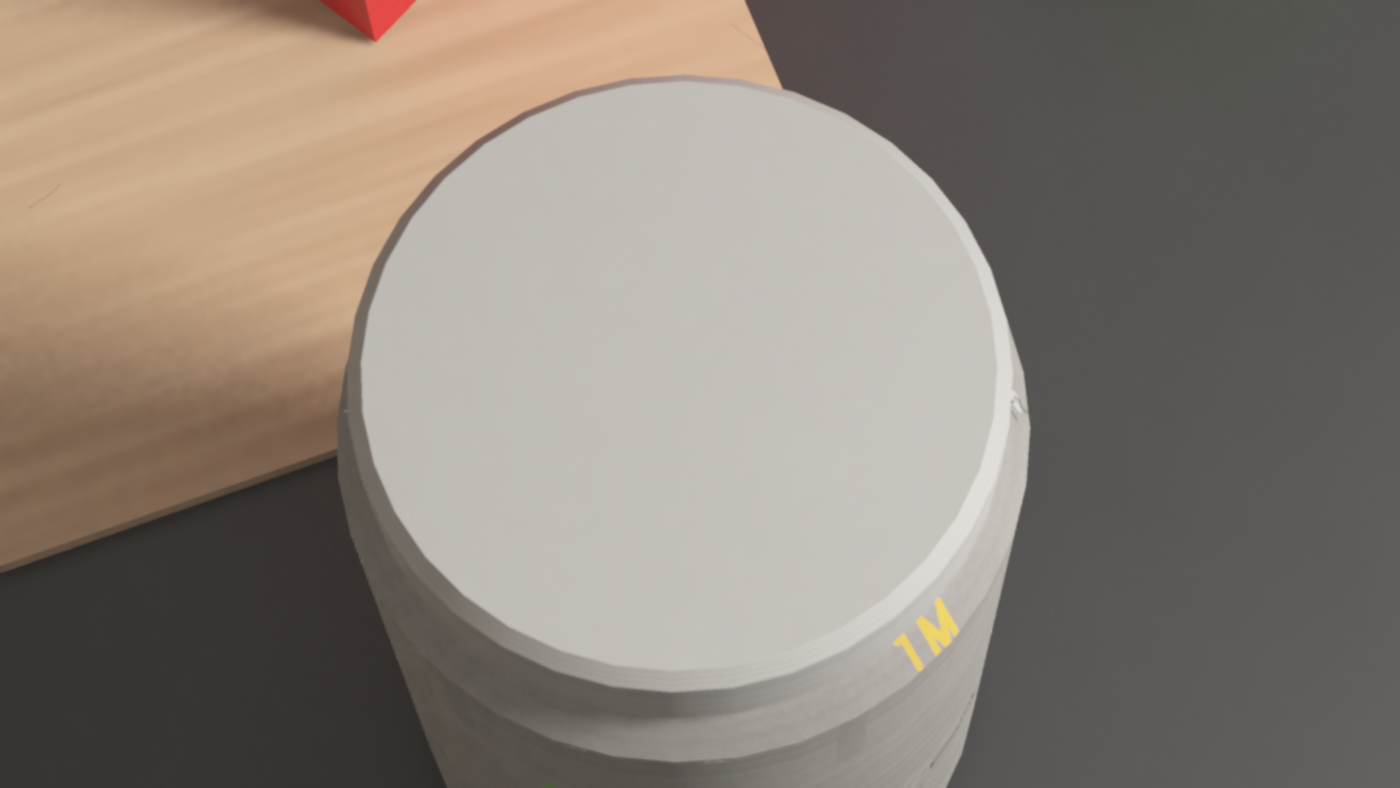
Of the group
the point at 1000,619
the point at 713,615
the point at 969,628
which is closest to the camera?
the point at 713,615

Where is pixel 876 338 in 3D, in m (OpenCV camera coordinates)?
(0.021, -0.007, 0.371)

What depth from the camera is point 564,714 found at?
0.372 m

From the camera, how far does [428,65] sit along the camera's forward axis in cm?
52.6

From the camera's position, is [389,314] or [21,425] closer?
[389,314]

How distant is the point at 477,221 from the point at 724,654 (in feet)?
0.208

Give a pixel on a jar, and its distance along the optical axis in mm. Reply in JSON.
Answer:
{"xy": [685, 448], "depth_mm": 366}

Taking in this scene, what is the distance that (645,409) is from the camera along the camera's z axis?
14.49 inches

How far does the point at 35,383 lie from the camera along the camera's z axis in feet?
1.657

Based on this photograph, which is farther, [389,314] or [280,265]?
[280,265]

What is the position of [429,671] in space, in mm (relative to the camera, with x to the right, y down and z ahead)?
(-34, 35, 385)

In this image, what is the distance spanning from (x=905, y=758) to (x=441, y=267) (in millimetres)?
96

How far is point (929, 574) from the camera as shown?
361mm

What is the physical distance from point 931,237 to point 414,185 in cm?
16.2

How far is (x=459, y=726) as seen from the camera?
40.0 centimetres

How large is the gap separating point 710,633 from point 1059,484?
6.01 inches

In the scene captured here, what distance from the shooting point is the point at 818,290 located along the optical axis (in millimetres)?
373

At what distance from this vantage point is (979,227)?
1.692ft
